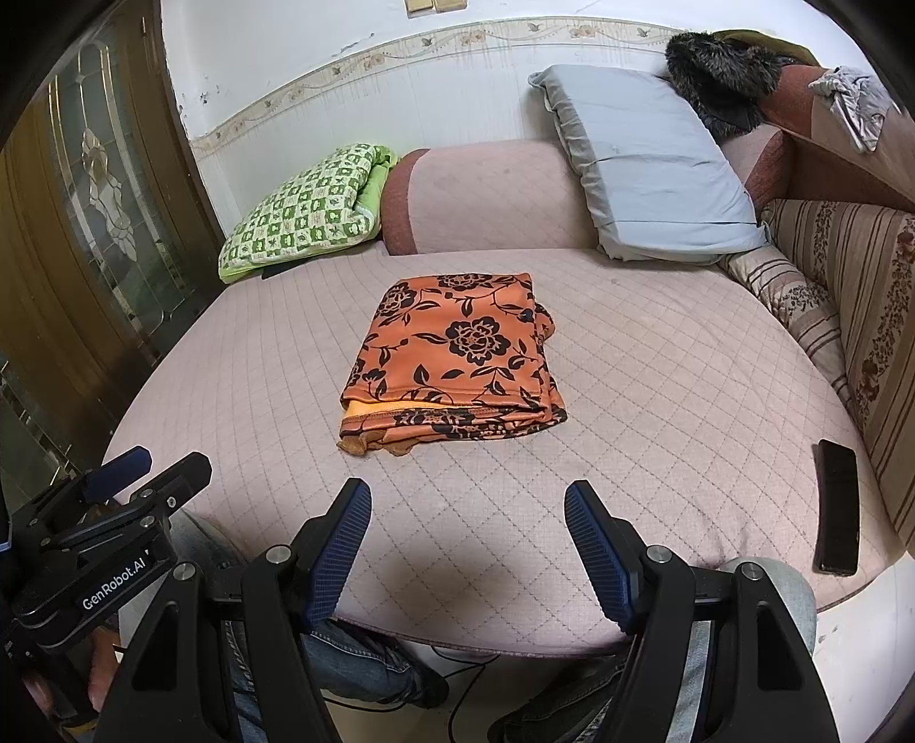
1. Is the orange floral garment at pixel (449,362) more than 0.31m in width? Yes or no?
No.
2. Which way, closer to the camera or farther from it, must the orange floral garment at pixel (449,362) be carried to arrive at the green patterned cloth at pixel (325,210)?
farther
3. Answer down or up: on screen, which way is the green patterned cloth at pixel (325,210) from the orange floral garment at pixel (449,362)?
up
